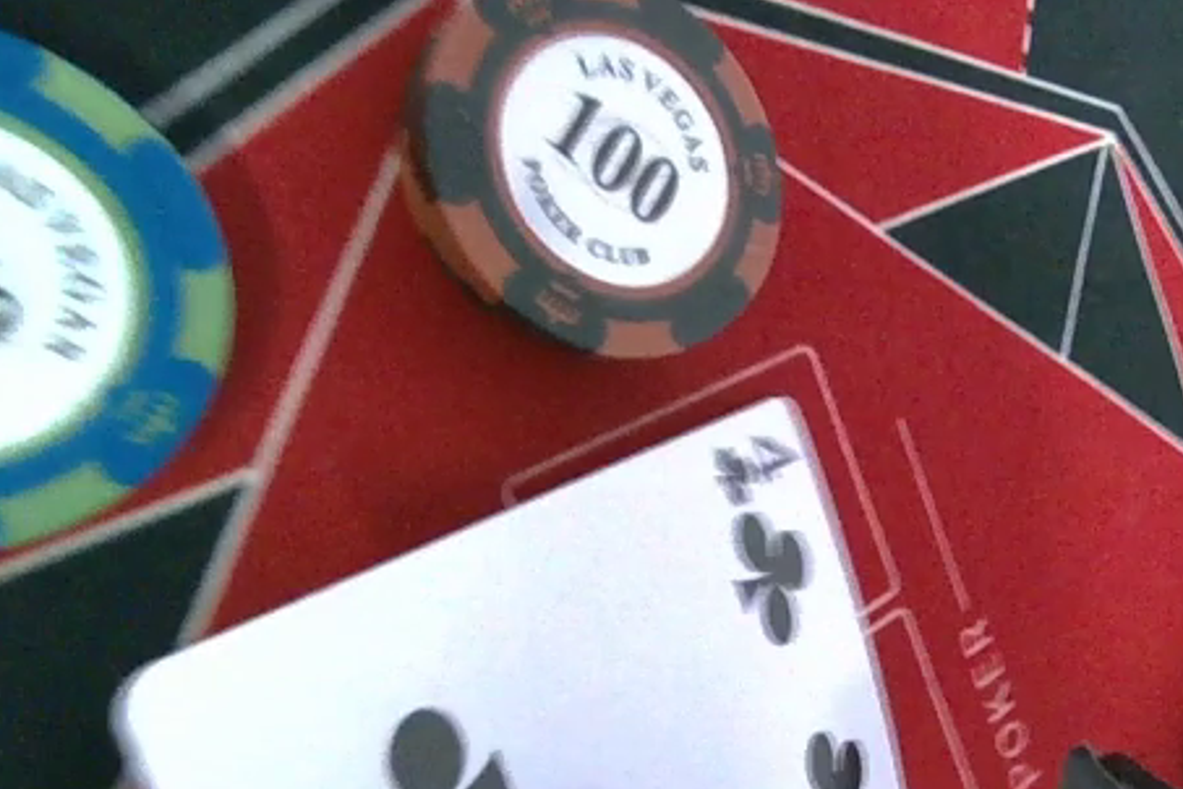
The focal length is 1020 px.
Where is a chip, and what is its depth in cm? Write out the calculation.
Location: (63, 262)
Edge pixels: (66, 64), (66, 526)
Size in pixels = 526 - 64 = 462 px
Actual size ≈ 3.6 cm
Distance = focal length * actual size / size in pixels = 1020 * 3.6 / 462 = 7.9 cm
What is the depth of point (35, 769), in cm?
8.2
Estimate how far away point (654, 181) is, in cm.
10.3
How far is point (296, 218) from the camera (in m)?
0.096
